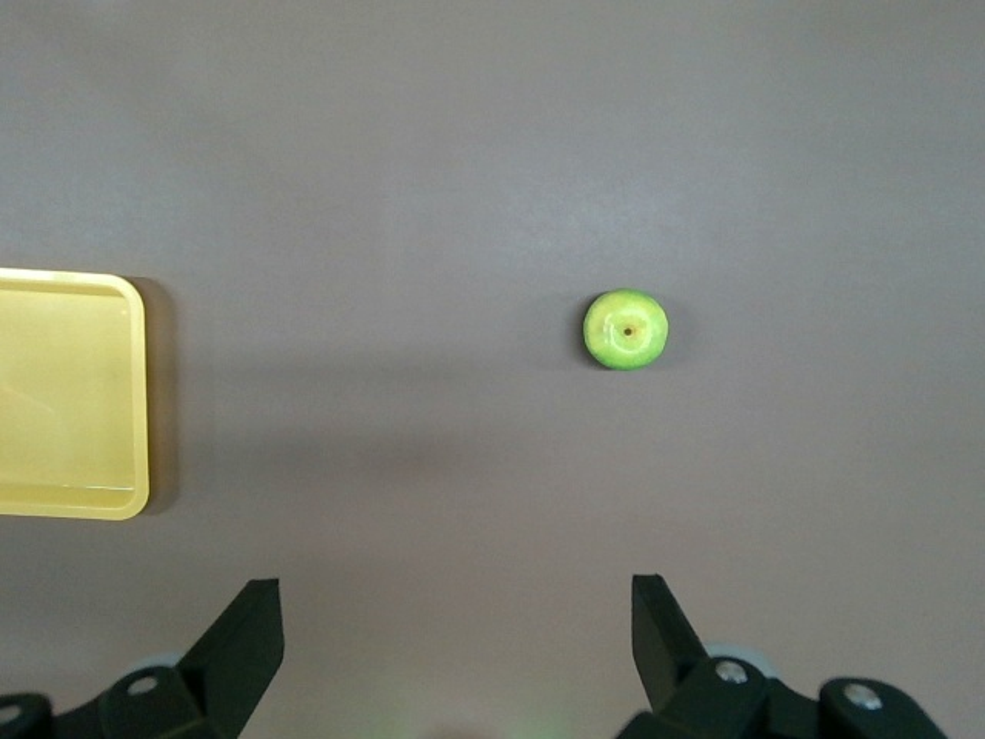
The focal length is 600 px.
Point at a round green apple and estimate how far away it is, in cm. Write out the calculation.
Location: (627, 327)
Opposite edges: (584, 330), (667, 330)
Size in pixels = 667 - 584 = 83 px
Physical size ~ 8.0 cm
Distance = focal length * physical size / size in pixels = 600 * 8.0 / 83 = 57.8 cm
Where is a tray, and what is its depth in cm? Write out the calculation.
Location: (73, 354)
Opposite edges: (74, 273), (74, 516)
Size in pixels = 516 - 273 = 243 px
Physical size ~ 26.0 cm
Distance = focal length * physical size / size in pixels = 600 * 26.0 / 243 = 64.2 cm
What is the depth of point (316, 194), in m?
0.615
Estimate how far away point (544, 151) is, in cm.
60.8
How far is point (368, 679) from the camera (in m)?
0.700
